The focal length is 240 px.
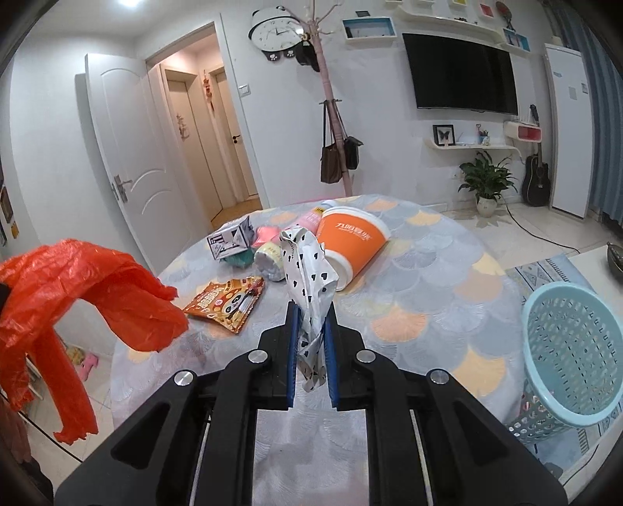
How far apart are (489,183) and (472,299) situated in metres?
1.906

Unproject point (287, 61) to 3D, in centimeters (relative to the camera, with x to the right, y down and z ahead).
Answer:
(-18.3, -144.4, 137.5)

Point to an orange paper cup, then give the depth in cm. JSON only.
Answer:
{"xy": [351, 241], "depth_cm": 29.7}

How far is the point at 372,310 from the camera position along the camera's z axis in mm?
254

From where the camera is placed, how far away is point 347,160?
1.531 meters

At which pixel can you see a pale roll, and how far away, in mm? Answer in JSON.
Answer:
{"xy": [268, 260], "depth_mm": 311}

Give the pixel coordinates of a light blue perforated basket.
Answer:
(572, 358)

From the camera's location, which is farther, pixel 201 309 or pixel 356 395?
pixel 201 309

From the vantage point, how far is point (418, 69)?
1272 millimetres

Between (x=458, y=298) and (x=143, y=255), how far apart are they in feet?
6.509

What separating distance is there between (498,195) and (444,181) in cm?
51.2

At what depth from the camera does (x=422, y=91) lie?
136.5 centimetres

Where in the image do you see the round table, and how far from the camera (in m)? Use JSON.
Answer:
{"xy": [428, 272], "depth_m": 0.279}

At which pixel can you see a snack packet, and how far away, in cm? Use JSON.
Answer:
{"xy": [226, 303], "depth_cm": 31.4}

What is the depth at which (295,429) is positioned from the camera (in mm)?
160

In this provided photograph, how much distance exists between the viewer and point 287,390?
0.065 m

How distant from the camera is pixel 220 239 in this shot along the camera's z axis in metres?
0.342

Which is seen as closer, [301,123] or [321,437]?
[321,437]

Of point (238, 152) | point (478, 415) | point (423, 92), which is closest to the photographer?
point (478, 415)

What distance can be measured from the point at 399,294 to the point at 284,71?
6.105 ft

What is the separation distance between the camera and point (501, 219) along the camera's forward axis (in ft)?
5.233

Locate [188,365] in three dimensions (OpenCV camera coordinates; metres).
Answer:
(-0.144, 0.132, 0.232)

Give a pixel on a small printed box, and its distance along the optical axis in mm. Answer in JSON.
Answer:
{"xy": [229, 241], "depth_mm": 343}
